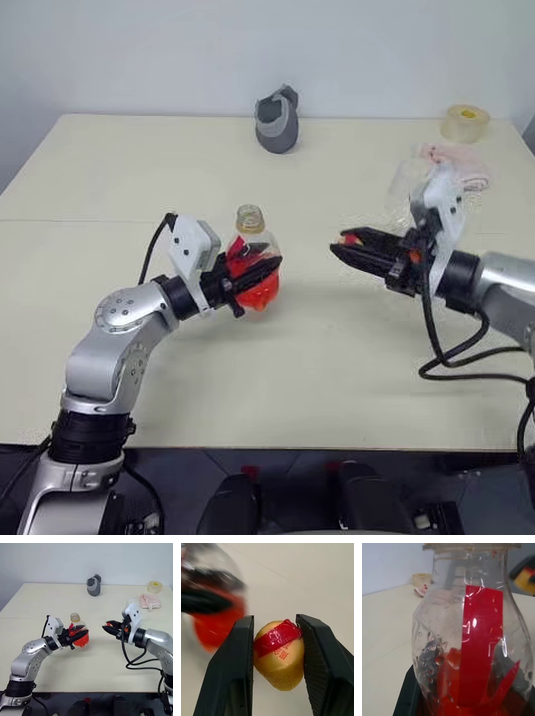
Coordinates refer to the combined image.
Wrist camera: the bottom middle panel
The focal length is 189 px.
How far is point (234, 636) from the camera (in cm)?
7.6
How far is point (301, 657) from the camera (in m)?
0.082
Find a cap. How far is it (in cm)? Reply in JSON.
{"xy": [280, 653], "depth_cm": 8.1}
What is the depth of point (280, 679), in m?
0.084
